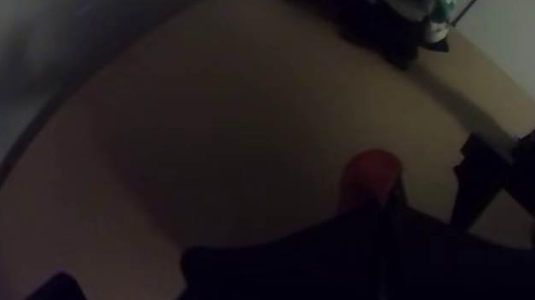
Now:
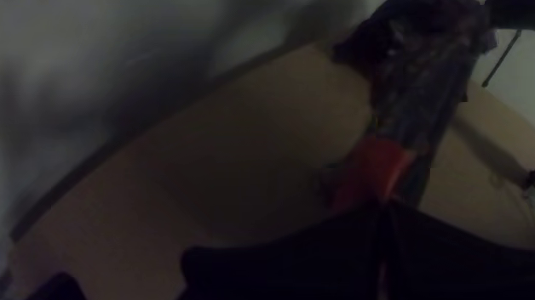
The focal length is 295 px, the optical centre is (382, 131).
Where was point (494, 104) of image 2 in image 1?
[475, 55]
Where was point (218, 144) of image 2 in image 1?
[133, 124]
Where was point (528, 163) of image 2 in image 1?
[511, 128]
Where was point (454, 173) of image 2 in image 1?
[434, 144]
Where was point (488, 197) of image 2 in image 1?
hidden
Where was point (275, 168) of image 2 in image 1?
[205, 152]
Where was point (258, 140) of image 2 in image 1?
[183, 112]
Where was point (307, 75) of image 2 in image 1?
[249, 15]
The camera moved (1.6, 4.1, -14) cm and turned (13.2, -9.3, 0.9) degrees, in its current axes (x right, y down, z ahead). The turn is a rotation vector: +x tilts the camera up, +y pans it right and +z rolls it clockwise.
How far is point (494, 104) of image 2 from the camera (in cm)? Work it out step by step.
In image 1: (475, 55)
Lens distortion: too large to triangulate
Depth by eye: about 82.5 cm
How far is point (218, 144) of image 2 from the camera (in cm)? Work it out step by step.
In image 1: (133, 124)
Lens distortion: too large to triangulate
Depth by eye: about 46.1 cm
